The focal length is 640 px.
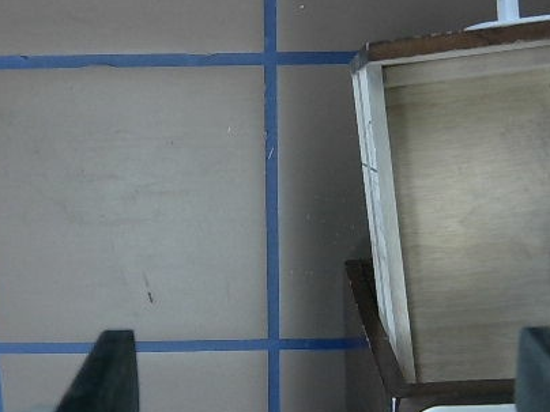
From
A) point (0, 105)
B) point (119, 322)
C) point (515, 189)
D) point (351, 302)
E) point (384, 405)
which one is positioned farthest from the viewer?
point (119, 322)

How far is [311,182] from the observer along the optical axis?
0.511 m

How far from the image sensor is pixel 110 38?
48.6 centimetres

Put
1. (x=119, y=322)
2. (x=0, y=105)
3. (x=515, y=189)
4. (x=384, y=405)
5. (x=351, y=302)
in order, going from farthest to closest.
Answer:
(x=119, y=322) → (x=0, y=105) → (x=351, y=302) → (x=515, y=189) → (x=384, y=405)

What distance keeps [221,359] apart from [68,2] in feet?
1.031

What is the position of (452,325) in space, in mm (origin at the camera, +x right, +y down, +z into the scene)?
(110, 74, 398)

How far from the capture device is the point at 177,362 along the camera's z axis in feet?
1.797

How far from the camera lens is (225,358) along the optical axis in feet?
1.794

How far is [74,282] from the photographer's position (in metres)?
0.532

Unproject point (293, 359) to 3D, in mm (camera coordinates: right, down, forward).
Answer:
(16, 130, 546)

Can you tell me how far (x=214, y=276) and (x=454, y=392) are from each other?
0.825 feet

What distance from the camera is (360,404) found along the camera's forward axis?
45.4cm

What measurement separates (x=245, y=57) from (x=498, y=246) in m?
0.234

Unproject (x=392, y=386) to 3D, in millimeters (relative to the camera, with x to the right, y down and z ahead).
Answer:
(61, 94, 335)

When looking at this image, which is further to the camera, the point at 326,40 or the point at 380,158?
the point at 326,40

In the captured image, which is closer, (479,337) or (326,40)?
(479,337)

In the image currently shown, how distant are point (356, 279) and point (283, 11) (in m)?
0.211

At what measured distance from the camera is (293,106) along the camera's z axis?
49.7cm

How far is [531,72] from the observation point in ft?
1.251

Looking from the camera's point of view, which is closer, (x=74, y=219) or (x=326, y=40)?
(x=326, y=40)

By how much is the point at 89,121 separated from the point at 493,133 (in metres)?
0.304

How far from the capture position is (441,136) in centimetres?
38.5

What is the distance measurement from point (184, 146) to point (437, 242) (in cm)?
21.7
